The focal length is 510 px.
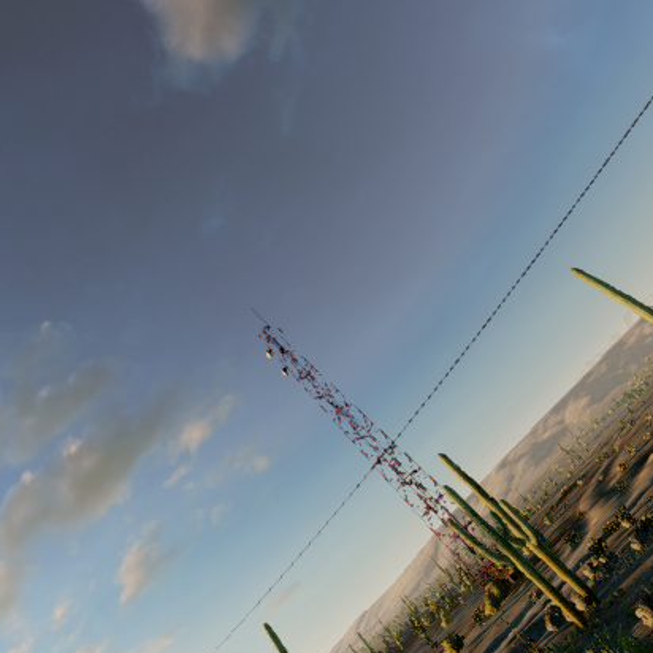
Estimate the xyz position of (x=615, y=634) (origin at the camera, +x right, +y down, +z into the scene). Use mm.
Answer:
(11116, 12055, 23578)

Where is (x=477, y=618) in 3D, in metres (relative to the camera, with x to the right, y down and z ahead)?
(17.01, 34.40, 68.03)

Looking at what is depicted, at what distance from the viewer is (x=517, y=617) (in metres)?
50.6

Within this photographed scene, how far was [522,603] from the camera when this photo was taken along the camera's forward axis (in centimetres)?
5570

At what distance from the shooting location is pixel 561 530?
8375 centimetres

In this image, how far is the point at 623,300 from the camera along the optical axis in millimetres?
25687

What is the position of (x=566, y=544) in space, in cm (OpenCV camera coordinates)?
(2723, 2507, 6783)

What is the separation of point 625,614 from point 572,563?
29.0 meters

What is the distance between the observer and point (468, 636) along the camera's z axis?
71.0 metres

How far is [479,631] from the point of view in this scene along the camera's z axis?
65.6 m

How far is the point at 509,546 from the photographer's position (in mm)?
28540

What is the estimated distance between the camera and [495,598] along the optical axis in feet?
215

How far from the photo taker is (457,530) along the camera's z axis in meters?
29.5
